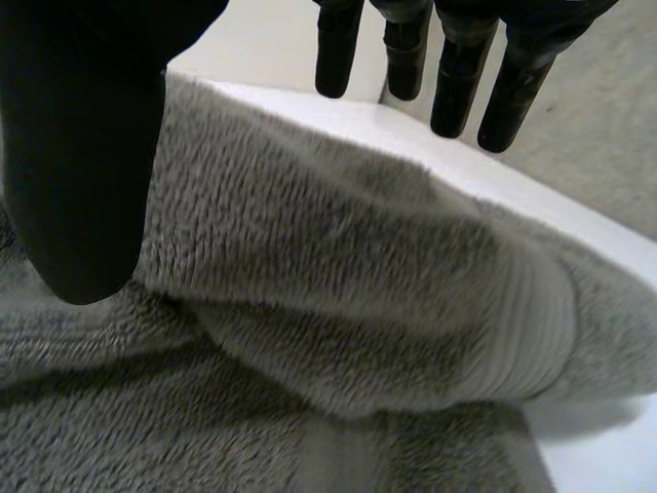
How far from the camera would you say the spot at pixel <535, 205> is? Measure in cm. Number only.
48.9
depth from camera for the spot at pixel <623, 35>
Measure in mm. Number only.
505
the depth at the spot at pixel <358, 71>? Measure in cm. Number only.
80.0
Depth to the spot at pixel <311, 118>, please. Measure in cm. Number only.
59.2
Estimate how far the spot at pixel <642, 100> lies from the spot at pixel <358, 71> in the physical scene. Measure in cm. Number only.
47.5
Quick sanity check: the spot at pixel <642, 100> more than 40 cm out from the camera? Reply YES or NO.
YES
